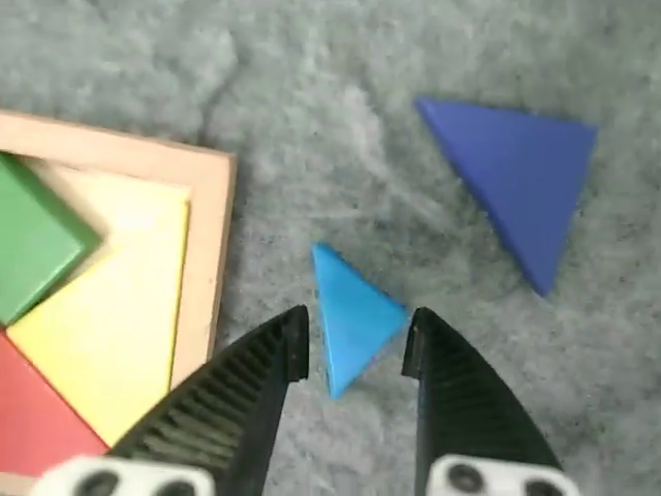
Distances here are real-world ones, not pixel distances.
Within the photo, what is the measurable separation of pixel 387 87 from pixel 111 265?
92mm

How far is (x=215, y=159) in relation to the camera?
0.408ft

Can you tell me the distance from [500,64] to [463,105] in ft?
0.054

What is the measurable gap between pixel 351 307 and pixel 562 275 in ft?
0.211

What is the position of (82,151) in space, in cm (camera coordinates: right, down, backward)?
(-6.9, -2.6, -12.6)

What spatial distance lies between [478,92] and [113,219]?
0.109 meters

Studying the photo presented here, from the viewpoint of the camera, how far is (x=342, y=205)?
13.6 centimetres

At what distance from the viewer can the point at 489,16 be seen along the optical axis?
122 millimetres

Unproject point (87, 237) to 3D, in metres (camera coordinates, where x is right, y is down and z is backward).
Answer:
(-0.071, -0.003, -0.132)

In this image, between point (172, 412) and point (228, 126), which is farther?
point (228, 126)

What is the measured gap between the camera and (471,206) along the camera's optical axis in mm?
135

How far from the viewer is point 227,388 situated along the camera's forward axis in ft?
0.312

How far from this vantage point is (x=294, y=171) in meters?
0.134

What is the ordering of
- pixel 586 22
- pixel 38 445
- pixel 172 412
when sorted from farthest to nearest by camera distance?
pixel 38 445, pixel 586 22, pixel 172 412

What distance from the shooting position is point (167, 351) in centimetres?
13.9

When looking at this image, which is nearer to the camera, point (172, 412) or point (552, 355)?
point (172, 412)

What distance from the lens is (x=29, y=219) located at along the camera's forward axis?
0.127m

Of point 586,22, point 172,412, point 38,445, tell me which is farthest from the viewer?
point 38,445

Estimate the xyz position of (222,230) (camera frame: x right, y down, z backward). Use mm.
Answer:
(-33, -5, -130)

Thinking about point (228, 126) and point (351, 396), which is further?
point (351, 396)

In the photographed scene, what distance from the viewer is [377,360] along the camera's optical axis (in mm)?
148

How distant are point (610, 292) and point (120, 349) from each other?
0.485 feet

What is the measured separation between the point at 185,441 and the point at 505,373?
104 millimetres
